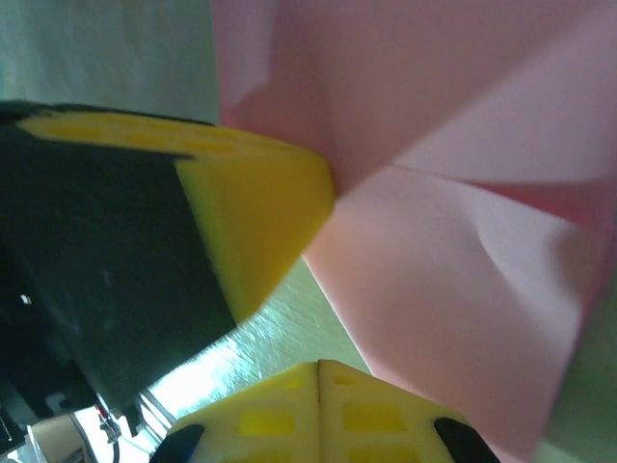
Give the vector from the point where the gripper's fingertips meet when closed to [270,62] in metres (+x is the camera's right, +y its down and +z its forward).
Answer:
(-0.012, -0.079, 0.002)

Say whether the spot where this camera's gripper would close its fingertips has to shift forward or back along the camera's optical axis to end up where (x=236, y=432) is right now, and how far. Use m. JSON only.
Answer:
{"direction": "back", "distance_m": 0.029}

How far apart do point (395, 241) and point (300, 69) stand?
4.7cm

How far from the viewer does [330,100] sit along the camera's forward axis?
3.41 inches

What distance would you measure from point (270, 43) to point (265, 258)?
0.179 ft

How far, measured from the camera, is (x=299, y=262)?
0.375ft

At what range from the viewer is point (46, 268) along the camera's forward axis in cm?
6.2

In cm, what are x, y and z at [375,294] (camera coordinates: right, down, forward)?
(1.7, 1.6, 9.8)

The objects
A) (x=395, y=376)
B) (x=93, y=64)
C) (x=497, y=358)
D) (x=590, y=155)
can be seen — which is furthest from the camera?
(x=93, y=64)

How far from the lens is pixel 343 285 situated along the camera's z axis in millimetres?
105

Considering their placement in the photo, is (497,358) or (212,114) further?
(212,114)

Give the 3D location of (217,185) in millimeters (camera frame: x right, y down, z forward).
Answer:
(-16, -8, 64)

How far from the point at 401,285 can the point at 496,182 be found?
34 mm

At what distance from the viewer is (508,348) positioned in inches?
3.10

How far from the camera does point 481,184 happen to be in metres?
0.07

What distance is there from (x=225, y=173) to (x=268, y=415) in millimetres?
46

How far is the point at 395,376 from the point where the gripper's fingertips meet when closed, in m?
0.02

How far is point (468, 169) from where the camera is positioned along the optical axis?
0.07 m

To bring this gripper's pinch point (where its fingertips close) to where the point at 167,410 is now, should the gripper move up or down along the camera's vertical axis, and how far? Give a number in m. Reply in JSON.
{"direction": "down", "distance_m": 0.093}

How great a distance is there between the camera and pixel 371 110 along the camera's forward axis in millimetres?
81

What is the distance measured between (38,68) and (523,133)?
0.24 metres

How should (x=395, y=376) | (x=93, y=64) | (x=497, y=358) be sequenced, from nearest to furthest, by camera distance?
(x=497, y=358) → (x=395, y=376) → (x=93, y=64)

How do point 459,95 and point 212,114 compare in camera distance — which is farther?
point 212,114

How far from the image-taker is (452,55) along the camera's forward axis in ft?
0.22

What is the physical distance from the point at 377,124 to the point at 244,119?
0.04m

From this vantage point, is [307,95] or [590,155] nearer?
[590,155]

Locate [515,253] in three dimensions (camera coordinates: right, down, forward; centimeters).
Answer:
(3.9, 0.4, 7.1)
